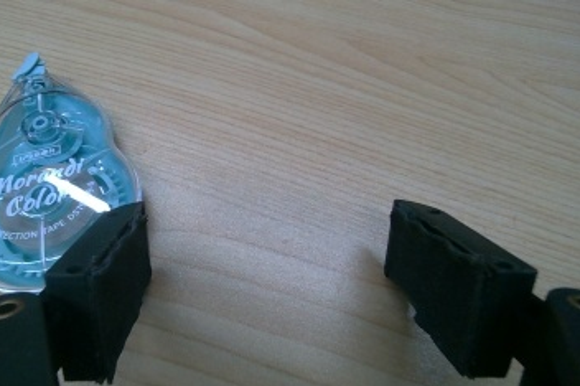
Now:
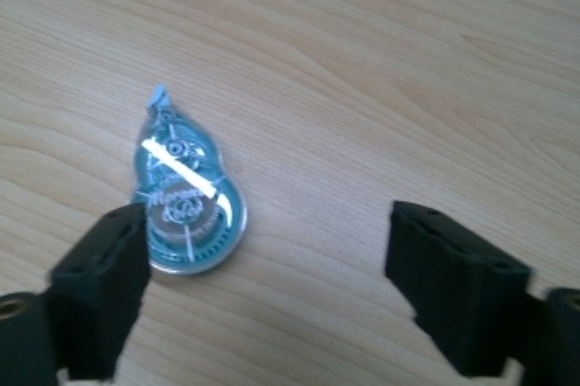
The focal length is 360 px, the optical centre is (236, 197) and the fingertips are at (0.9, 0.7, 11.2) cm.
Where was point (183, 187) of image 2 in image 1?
[42, 167]
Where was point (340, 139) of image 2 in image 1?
[278, 102]
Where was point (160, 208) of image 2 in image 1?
[6, 199]
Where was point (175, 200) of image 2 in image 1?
[29, 186]
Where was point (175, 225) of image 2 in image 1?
[24, 219]
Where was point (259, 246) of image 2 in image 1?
[168, 246]
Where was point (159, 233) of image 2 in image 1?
out of view
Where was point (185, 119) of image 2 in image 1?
[64, 90]
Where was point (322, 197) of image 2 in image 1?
[256, 172]
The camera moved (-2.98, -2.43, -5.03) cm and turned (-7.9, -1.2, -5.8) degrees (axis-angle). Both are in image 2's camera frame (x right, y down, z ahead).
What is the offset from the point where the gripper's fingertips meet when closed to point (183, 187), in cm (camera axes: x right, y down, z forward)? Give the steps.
In image 1: (42, 167)
Lens distortion: small
Corrected for the turn = (42, 167) rotated by (7.9, 1.2, 5.8) degrees = (54, 97)
Disparity in x = 54 − 183 = -129 px
Pixels from centre = 54 − 236 = -182 px
Depth = (focal length × move right − pixels from centre × move ahead) / disparity = (360 × (-2.98) − (-182) × (-5.03)) / (-129) = (-1072.8 − 915.46) / (-129) = -1988.26 / (-129) = 15.4 cm
Right of the camera = (x − centre x) × depth / focal length = (183 − 236) × 15.4 / 360 = -2.3 cm
Down from the camera = (y − centre y) × depth / focal length = (187 − 197) × 15.4 / 360 = -0.4 cm
From the fingertips = (right, down, depth) − fingertips = (-2.3, -0.4, 15.4) − (0.9, 0.7, 11.2) = (-3.2, -1.1, 4.2) cm
Between the fingers? no
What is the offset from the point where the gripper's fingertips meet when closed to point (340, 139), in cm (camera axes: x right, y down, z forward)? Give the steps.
In image 1: (278, 102)
Lens distortion: small
Corrected for the turn = (278, 102) rotated by (7.9, 1.2, 5.8) degrees = (300, 52)
Disparity in y = 52 − 139 = -87 px
Pixels from centre = 52 − 197 = -145 px
Depth = (focal length × move down − pixels from centre × move ahead) / disparity = (360 × (-2.43) − (-145) × (-5.03)) / (-87) = (-874.8 − 729.35) / (-87) = -1604.15 / (-87) = 18.4 cm
Right of the camera = (x − centre x) × depth / focal length = (340 − 236) × 18.4 / 360 = 5.3 cm
Down from the camera = (y − centre y) × depth / focal length = (139 − 197) × 18.4 / 360 = -3.0 cm
From the fingertips = (right, down, depth) − fingertips = (5.3, -3.0, 18.4) − (0.9, 0.7, 11.2) = (4.4, -3.7, 7.2) cm
Between the fingers? no
